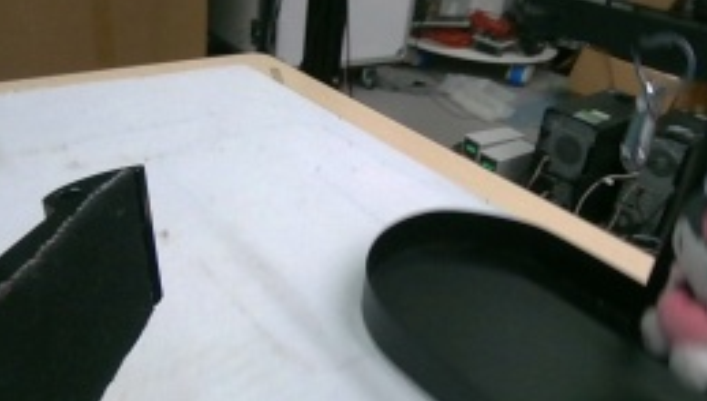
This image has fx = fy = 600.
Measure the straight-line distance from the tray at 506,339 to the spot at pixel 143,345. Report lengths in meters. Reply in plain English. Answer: I get 0.207 m.
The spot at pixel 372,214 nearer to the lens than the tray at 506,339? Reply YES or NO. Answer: NO.
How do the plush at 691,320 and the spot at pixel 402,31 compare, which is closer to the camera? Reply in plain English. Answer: That's the plush at 691,320.
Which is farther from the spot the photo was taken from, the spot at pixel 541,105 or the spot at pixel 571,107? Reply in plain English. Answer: Probably the spot at pixel 541,105.
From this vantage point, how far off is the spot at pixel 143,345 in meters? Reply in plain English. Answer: Its depth is about 0.328 m.
